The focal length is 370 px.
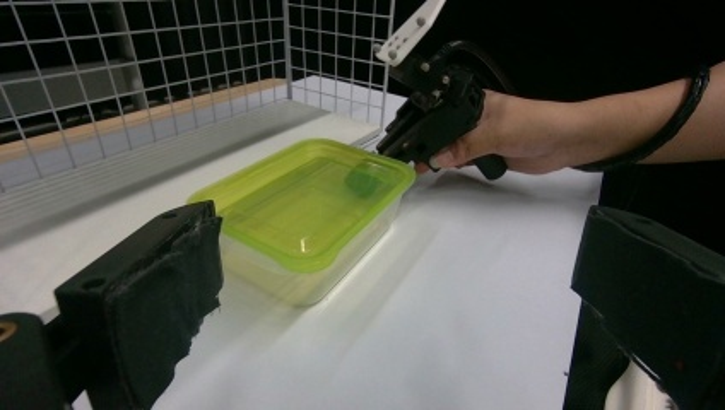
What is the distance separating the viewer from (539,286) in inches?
10.38

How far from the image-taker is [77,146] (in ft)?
1.217

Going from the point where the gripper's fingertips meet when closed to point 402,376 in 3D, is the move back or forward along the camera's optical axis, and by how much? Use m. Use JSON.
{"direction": "forward", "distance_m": 0.085}

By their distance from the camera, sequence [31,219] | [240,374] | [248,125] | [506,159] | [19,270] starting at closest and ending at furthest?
[240,374]
[19,270]
[31,219]
[506,159]
[248,125]

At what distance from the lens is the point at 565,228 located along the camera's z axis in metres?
0.330

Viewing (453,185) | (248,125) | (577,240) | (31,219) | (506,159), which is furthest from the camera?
(248,125)

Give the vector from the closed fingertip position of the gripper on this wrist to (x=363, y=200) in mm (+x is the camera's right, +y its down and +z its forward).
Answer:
(-9, -9, 173)

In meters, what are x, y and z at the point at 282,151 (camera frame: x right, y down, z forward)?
(-0.065, -0.044, 0.309)

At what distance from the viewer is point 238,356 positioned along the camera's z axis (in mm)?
202

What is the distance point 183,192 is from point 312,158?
0.366 feet

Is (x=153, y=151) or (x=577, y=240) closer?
(x=577, y=240)

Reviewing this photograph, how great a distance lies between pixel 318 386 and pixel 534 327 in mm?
139

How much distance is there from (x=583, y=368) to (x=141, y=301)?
0.233 m

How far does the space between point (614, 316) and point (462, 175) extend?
1.107ft

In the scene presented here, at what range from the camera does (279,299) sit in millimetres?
238

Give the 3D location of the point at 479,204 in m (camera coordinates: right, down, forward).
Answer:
(0.115, 0.000, 0.357)

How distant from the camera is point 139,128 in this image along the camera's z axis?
1.359 ft

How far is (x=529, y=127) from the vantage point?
316mm

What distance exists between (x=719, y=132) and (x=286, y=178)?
36.3 centimetres

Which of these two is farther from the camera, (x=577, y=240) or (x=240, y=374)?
(x=577, y=240)

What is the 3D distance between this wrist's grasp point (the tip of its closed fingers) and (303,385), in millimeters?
123

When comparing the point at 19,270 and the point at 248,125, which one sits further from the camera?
the point at 248,125

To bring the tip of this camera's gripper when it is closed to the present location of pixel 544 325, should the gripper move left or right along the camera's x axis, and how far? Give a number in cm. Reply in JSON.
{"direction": "right", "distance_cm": 10.6}

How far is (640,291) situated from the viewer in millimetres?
73

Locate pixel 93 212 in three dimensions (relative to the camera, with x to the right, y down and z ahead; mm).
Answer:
(-202, 6, 277)

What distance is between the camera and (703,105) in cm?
30.1

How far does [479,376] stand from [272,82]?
21.78 inches
